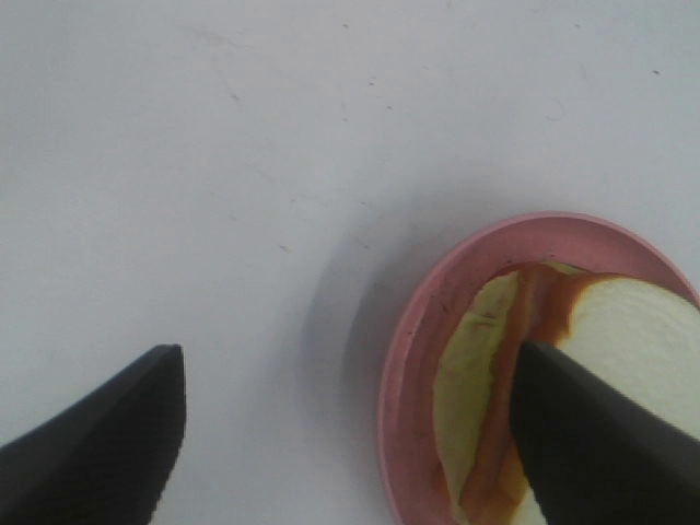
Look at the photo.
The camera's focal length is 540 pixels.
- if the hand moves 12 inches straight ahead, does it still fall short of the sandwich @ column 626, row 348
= Nope
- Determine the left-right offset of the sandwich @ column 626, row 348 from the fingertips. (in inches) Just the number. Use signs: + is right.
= 5.3
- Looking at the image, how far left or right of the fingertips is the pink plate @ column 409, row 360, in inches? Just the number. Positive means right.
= 1.3
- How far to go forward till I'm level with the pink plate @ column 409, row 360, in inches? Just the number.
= 5.3
